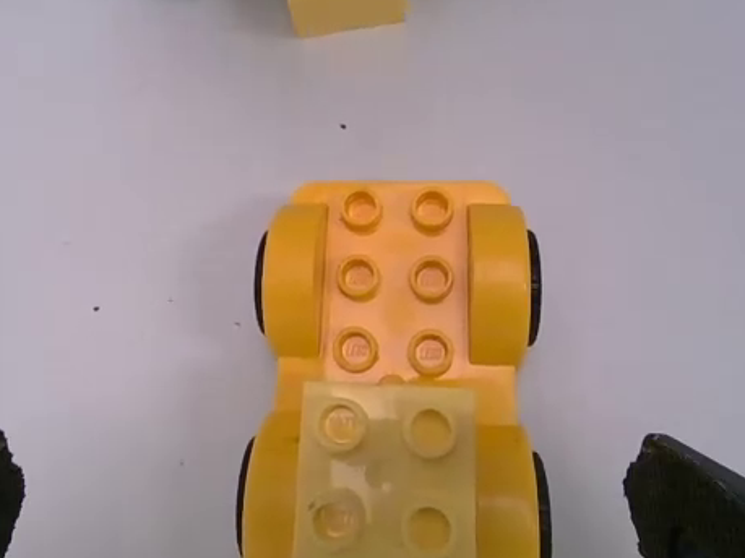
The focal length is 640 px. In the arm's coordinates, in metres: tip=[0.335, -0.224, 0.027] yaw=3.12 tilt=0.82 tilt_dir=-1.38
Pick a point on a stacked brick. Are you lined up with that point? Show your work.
Stacked brick: at (383, 549)
Spot straight below the gripper: (345, 467)
Gap right in the image ≈ 0.006 m
Gap up in the image ≈ -0.014 m
Image right, in the arm's axes = (cos(yaw), sin(yaw)) = (cos(3.12), sin(3.12)) = (-1.000, 0.022)
Image up, in the arm's axes = (-sin(yaw), cos(yaw)) = (-0.022, -1.000)
Move = gap right × image right + gap up × image up = 0.006 × (-1.000, 0.022) + (-0.014) × (-0.022, -1.000) = (-0.006, 0.014) m
New position = tip + move = (0.335, -0.224) + (-0.006, 0.014) = (0.329, -0.210) m
Length of the move = √((-0.006)² + 0.014²) = 0.015 m
Lined up (within 0.02 m)? 0.015 < 0.02, so yes
